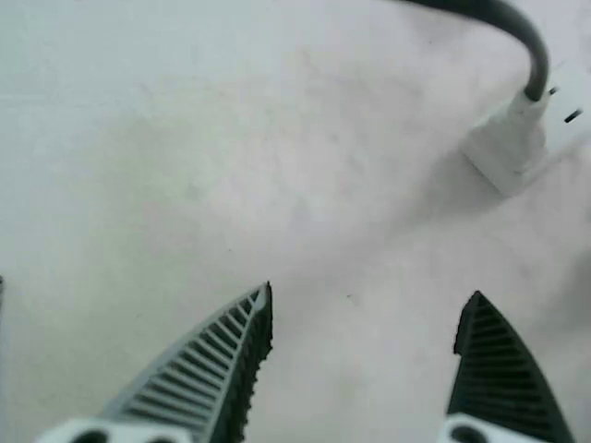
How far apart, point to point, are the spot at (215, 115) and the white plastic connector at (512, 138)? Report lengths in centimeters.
13.4
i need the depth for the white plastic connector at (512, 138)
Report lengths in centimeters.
14.5
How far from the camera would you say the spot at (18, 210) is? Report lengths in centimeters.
22.5
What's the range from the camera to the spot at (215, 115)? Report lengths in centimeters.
20.9
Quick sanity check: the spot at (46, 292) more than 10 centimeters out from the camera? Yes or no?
yes
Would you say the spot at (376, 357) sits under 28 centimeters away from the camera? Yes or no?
yes
